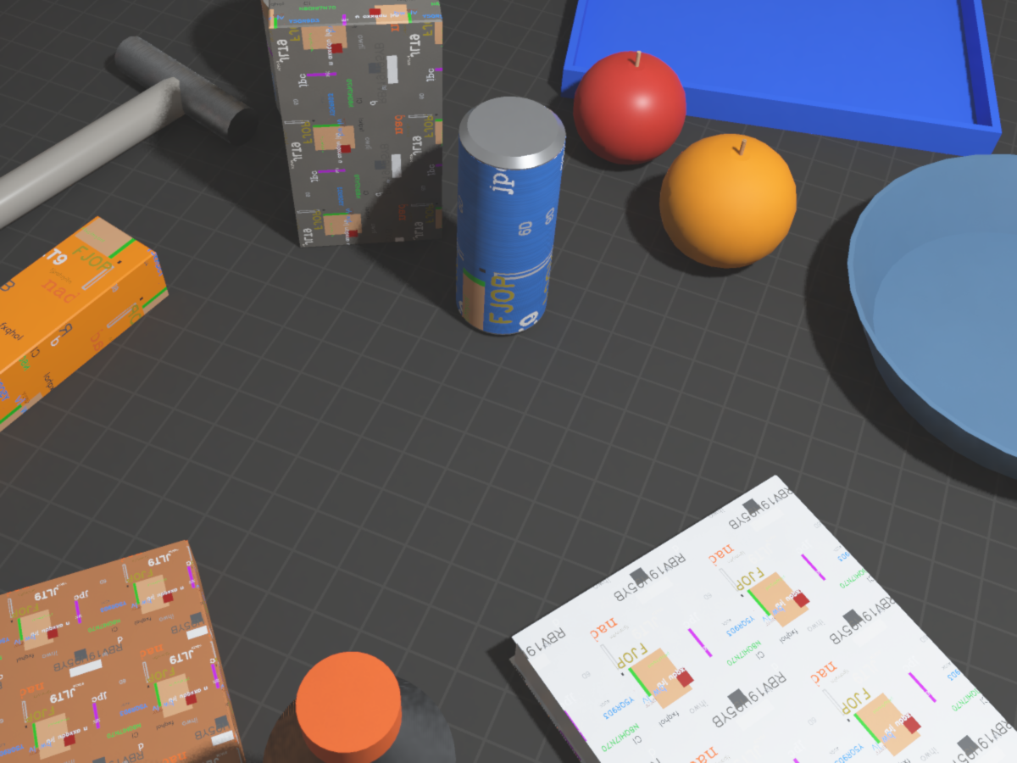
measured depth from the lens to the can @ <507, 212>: 558 mm
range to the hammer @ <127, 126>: 700 mm
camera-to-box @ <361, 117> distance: 600 mm
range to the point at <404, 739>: 340 mm
